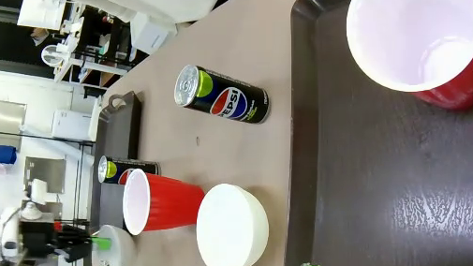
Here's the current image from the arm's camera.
The length of the can at 203,90 is what?
(1) 2.5 inches
(2) 4.7 inches
Answer: 2
How wide is the can at 203,90 where the fingers would close on it?
(1) 3.8 inches
(2) 1.9 inches
(3) 5.5 inches
(4) 2.7 inches
Answer: 2
Which of these two is further from the camera: the can at 203,90, the tray at 393,201?
(1) the can
(2) the tray
Answer: 1
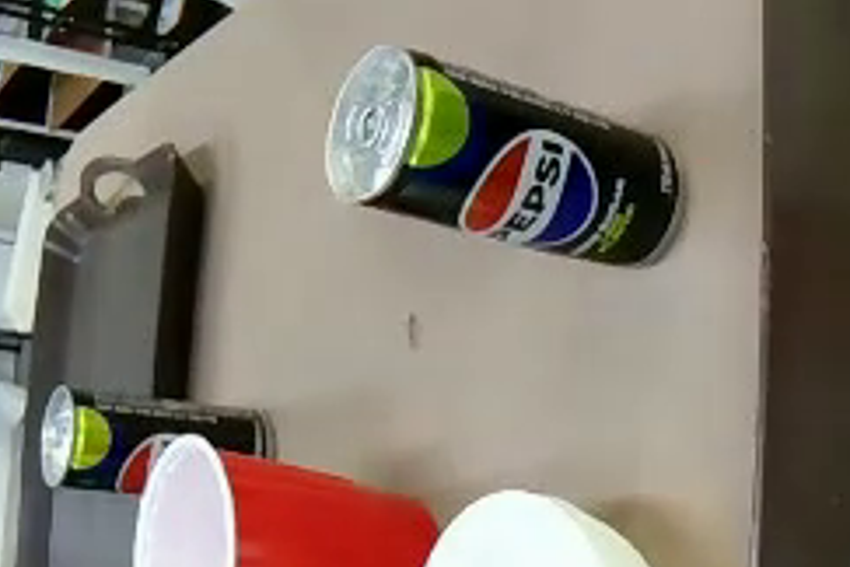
Which of these two is further from the camera: the can at 435,141, the red cup at 274,561?
(1) the red cup
(2) the can
Answer: 1
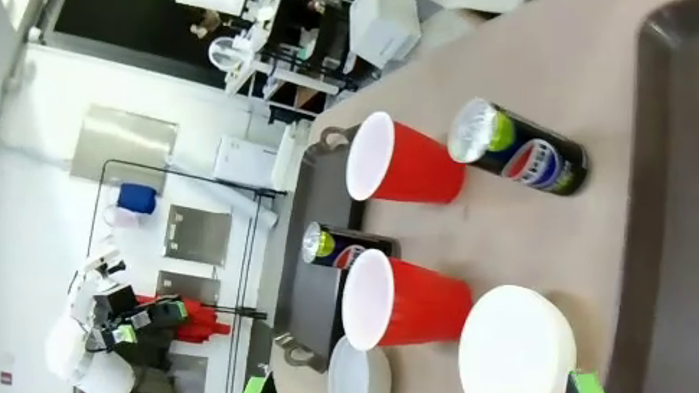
Which of these two is further from the camera: the red cup at 397,163, the bowl at 358,375?
(1) the red cup
(2) the bowl
Answer: 2
